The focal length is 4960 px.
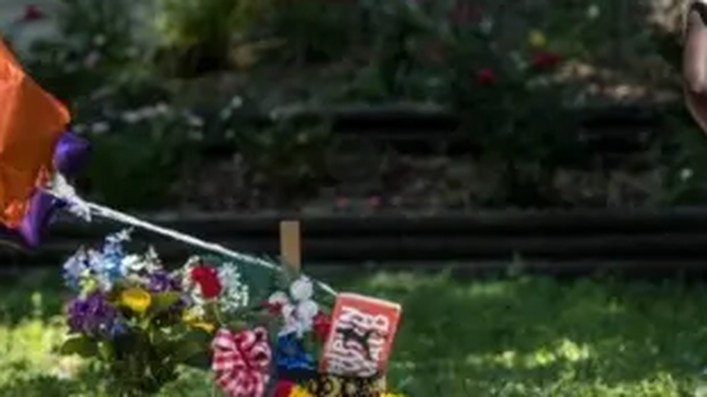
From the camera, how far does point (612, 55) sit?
2348cm

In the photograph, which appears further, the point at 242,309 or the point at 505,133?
the point at 505,133

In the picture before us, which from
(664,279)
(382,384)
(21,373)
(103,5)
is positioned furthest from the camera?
(103,5)

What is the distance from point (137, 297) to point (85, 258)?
26 cm

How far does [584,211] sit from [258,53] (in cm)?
377

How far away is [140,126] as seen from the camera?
22798 mm

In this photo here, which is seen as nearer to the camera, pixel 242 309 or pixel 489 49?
pixel 242 309

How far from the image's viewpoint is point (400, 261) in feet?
70.9

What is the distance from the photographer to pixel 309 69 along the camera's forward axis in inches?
963

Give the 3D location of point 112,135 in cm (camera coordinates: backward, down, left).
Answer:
(-2258, -29, 110)

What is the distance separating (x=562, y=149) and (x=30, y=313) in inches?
119

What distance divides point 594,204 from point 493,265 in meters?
0.73

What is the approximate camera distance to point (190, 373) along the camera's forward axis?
15.3 m

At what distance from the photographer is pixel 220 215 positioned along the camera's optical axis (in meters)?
21.6

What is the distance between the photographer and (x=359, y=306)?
44.0ft

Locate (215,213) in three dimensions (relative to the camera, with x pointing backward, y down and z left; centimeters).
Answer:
(-2175, 7, 61)

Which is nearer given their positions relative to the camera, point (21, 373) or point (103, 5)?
point (21, 373)

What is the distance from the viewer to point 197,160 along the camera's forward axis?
74.9ft

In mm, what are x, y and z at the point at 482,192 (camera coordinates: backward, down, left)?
(-22372, -26, -581)

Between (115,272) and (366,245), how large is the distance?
25.9 ft

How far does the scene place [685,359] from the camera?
17075mm

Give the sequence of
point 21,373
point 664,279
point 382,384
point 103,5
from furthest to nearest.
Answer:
point 103,5 → point 664,279 → point 21,373 → point 382,384

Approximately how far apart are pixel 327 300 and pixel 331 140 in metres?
8.75
